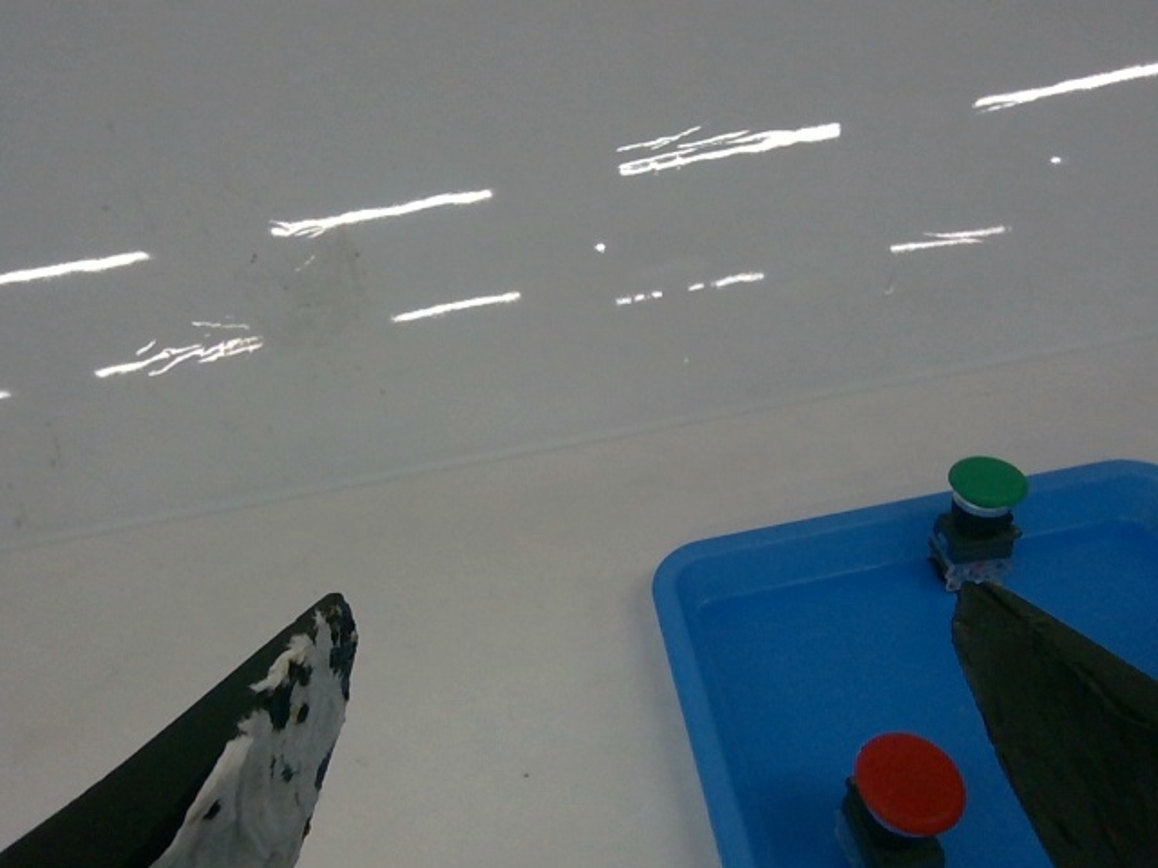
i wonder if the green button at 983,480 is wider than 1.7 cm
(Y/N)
Y
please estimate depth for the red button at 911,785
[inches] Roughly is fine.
about 11 in
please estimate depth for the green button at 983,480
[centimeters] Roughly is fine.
about 39 cm
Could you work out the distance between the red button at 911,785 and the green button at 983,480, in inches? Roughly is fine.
about 7 in
